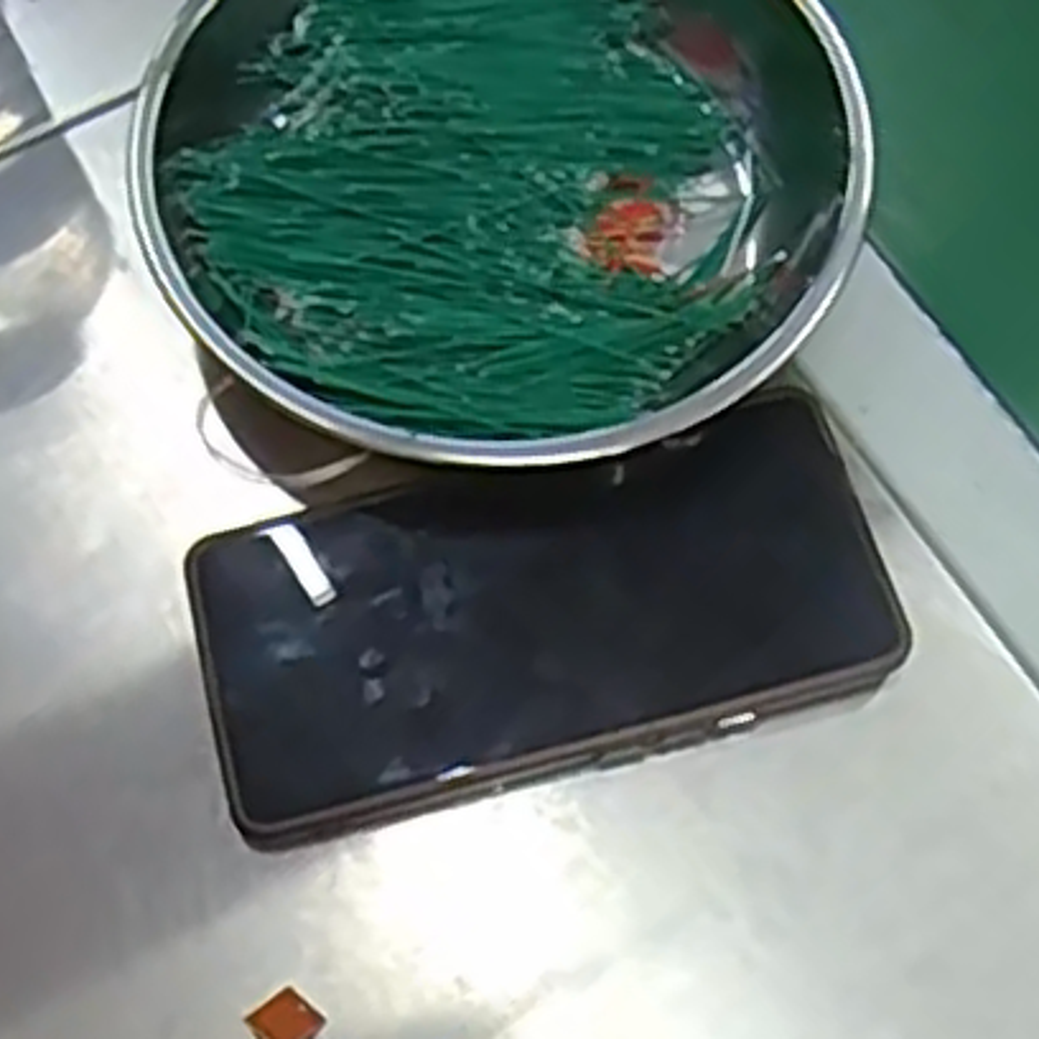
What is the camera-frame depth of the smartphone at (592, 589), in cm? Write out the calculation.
Opposite edges: (207, 702), (869, 534)
Physical size across the line of sight ≈ 16.6 cm
Size in pixels = √((869 - 207)² + (702 - 534)²) = 683 px
Focal length ≈ 1460 px
Distance from the camera = focal length × physical size / size in pixels = 1460 × 16.6 / 683 = 35.5 cm
